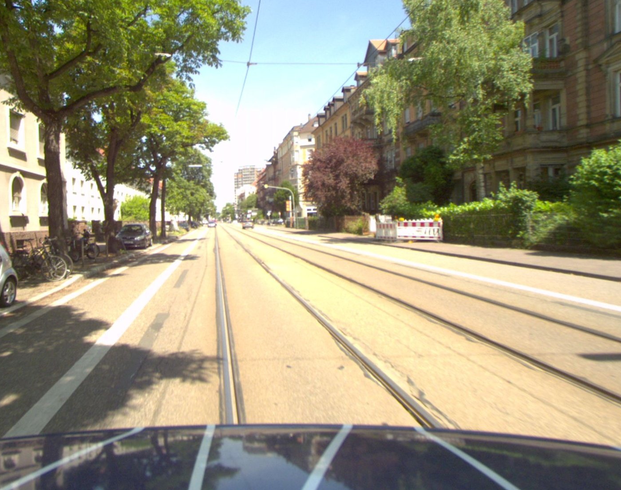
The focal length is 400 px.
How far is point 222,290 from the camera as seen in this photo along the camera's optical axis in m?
9.64

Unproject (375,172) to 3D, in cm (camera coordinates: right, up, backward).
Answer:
(489, 615, -3617)

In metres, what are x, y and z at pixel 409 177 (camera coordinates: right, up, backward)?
(7.00, 5.30, -33.71)

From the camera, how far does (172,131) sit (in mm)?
25085

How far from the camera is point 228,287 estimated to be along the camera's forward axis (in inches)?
397

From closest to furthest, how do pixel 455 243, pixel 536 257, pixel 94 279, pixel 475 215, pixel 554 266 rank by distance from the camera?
pixel 94 279 < pixel 554 266 < pixel 536 257 < pixel 475 215 < pixel 455 243

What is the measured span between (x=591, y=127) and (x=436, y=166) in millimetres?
10936

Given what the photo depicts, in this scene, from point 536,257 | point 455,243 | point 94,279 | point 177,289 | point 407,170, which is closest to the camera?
point 177,289

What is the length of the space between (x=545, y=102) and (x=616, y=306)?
58.8 feet

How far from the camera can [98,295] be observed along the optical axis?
8712mm

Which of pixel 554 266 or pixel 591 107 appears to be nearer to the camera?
pixel 554 266

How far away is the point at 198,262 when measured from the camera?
1543 cm

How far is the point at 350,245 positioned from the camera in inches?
1011

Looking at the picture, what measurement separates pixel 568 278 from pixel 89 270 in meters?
13.4

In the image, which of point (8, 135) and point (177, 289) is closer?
point (177, 289)

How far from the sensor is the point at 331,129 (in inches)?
2393

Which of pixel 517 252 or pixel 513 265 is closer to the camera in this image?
pixel 513 265

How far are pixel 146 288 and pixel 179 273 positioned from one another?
8.68 feet

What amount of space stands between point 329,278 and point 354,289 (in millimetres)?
1729

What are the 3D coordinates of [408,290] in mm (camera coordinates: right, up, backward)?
(2026, -1015, -10065)

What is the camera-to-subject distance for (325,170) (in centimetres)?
3747

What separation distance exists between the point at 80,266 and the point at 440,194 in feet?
85.7

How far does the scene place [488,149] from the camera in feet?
82.6
